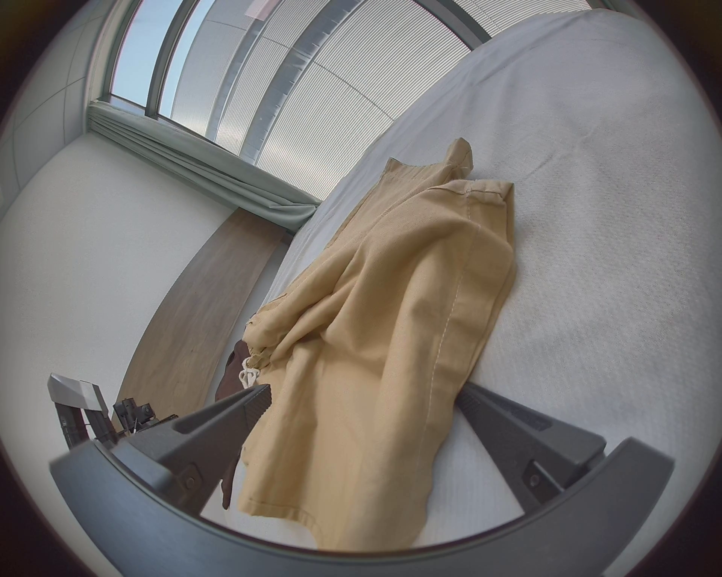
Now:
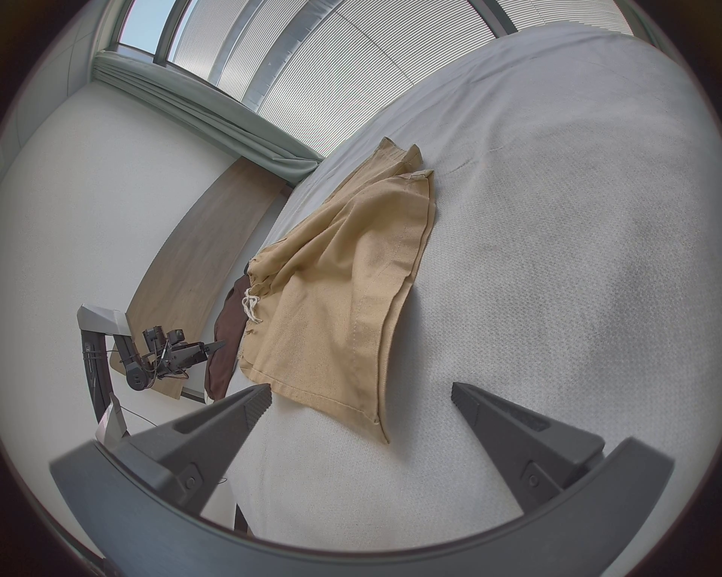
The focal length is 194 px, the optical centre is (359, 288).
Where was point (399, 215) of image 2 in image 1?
[484, 257]
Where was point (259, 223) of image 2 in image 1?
[261, 275]
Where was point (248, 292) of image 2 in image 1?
[246, 363]
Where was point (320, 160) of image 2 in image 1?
[318, 204]
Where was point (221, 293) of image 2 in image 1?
[224, 353]
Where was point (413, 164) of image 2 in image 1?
[464, 169]
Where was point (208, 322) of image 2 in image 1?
[212, 386]
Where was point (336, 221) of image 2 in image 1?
[348, 272]
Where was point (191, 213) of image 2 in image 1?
[189, 268]
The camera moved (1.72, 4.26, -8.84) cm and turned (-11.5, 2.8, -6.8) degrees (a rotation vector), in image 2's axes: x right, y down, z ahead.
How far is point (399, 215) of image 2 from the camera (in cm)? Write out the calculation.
Match in image 1: (484, 257)
Lens distortion: too large to triangulate
Estimated depth ≈ 16.2 cm
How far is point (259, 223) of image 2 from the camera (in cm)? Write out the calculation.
Match in image 1: (261, 275)
Lens distortion: too large to triangulate
Estimated depth ≈ 111.3 cm
